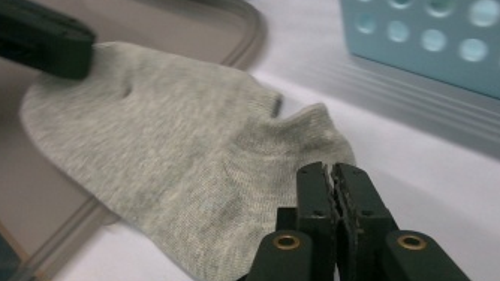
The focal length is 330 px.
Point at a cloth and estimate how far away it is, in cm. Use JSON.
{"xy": [186, 175], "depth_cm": 12.8}
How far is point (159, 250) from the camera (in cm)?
12.6
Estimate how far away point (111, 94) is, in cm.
16.2
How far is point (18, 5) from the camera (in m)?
0.148
